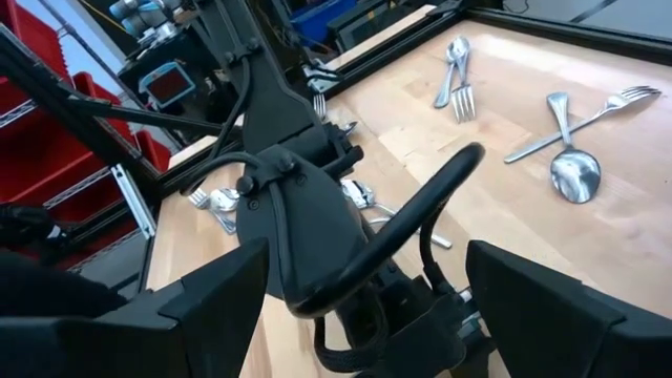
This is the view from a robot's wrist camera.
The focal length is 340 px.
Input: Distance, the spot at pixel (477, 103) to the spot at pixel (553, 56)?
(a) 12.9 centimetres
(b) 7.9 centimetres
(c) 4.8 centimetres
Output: a
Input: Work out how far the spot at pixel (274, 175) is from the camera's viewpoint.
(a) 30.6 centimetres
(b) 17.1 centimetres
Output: b
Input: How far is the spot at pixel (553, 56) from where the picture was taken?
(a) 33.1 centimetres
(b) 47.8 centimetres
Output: b
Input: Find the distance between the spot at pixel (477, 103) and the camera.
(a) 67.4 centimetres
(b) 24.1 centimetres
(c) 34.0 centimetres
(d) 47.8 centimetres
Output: d
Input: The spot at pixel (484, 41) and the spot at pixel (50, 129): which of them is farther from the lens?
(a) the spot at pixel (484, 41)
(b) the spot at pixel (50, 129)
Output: b
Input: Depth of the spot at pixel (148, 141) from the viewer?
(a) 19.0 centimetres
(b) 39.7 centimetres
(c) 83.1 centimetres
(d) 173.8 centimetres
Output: d
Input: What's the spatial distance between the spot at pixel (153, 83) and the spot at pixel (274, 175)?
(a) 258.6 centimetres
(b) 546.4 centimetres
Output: a
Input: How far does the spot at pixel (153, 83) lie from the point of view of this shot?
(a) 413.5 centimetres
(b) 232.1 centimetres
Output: b
